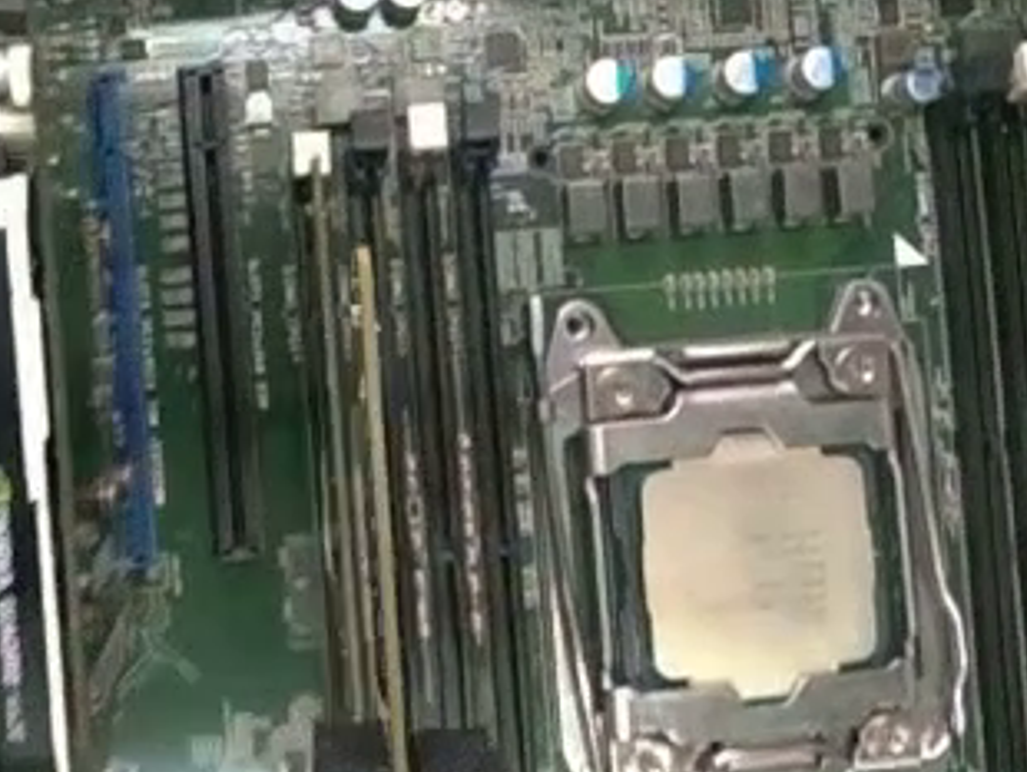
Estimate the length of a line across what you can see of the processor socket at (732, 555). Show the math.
True size ≈ 7.4 cm
Opposite edges: (553, 577), (938, 532)
Apparent size = √((938 − 553)² + (577 − 532)²) = 388 px
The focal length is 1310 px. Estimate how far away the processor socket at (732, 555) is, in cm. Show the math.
Distance from the camera = focal length × true size ÷ apparent size = 1310 × 7.4 ÷ 388 = 25.0 cm
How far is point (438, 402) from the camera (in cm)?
24.6
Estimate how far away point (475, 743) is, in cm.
15.0
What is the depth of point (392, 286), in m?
0.246
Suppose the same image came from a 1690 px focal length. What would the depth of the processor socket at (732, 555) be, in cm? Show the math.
Distance from the camera = focal length × true size ÷ apparent size = 1690 × 7.4 ÷ 388 = 32.2 cm
